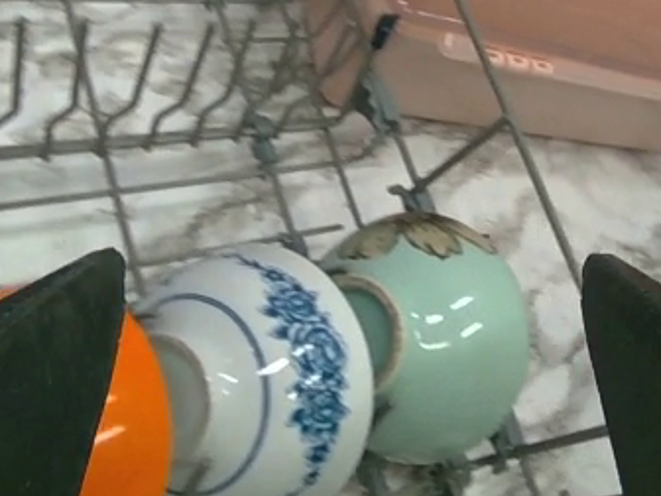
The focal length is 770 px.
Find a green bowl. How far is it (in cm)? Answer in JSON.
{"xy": [433, 296], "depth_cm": 33.1}
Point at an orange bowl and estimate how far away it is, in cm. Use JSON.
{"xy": [128, 467], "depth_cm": 24.5}
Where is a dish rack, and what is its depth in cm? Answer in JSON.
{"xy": [18, 69], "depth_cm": 40.2}
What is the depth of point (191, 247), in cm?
43.1
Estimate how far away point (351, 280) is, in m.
0.330
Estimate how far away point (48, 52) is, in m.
0.440
